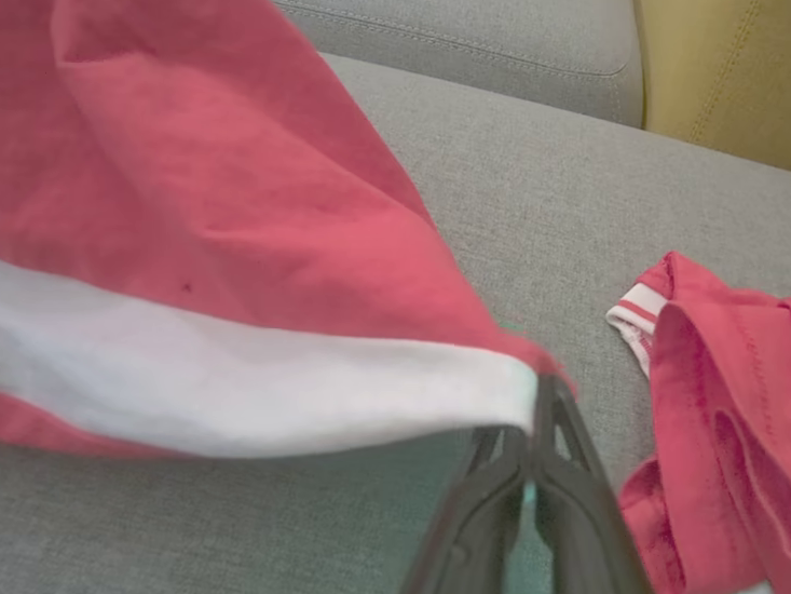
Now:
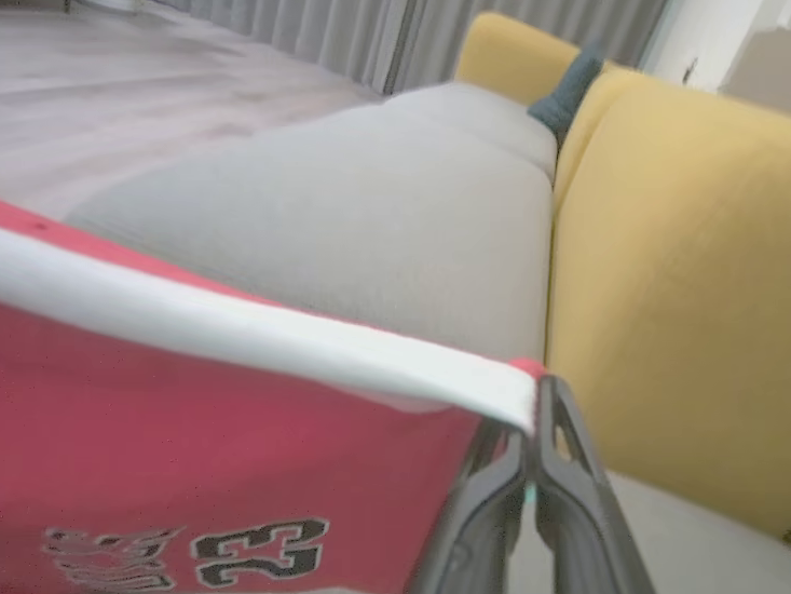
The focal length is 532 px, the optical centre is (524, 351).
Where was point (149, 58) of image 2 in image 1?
out of view
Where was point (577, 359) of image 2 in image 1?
[695, 37]
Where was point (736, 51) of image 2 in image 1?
out of view
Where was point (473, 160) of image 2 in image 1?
out of view
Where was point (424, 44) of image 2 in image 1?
out of view
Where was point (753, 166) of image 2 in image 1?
out of view
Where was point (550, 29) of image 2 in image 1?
out of view
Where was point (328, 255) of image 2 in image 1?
out of view
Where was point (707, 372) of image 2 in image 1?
out of view
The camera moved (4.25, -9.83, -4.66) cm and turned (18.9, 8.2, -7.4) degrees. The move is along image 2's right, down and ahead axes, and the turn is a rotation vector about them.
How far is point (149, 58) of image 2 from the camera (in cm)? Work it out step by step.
Same point in image 1: out of view, so can't triangulate
Depth ≈ 217.3 cm
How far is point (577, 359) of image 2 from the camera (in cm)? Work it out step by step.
Same point in image 1: (695, 37)
Lens distortion: small
Without the rotation = (695, 37) rotated by (-18.9, -8.2, 7.4) degrees = (622, 263)
Disparity in y = 263 - 359 = -96 px
Pixels from centre = 263 - 351 = -88 px
Depth = (focal length · move down - pixels from centre · move ahead) / disparity = (532 · (-9.83) - (-88) · (-4.66)) / (-96) = (-5229.56 - 410.08) / (-96) = -5639.64 / (-96) = 58.7 cm
